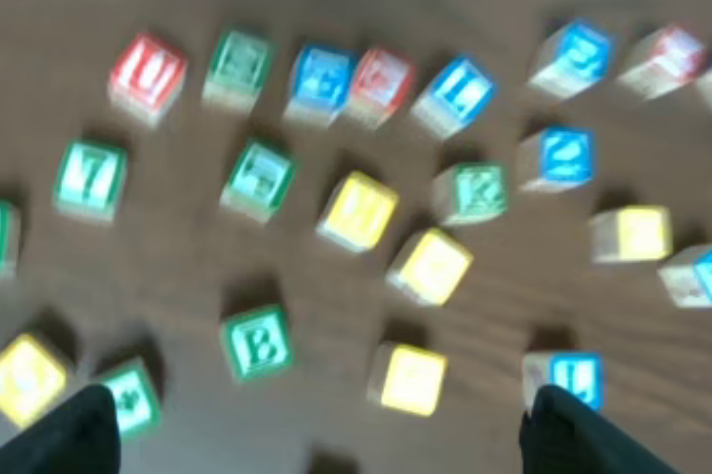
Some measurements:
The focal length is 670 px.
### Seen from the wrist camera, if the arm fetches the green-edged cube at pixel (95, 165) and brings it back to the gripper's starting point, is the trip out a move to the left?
Yes.

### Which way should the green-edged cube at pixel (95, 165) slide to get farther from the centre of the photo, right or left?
Left.

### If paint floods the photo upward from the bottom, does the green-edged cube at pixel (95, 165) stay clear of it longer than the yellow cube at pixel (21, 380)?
Yes.

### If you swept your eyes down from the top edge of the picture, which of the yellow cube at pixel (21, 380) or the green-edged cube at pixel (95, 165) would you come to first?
The green-edged cube.

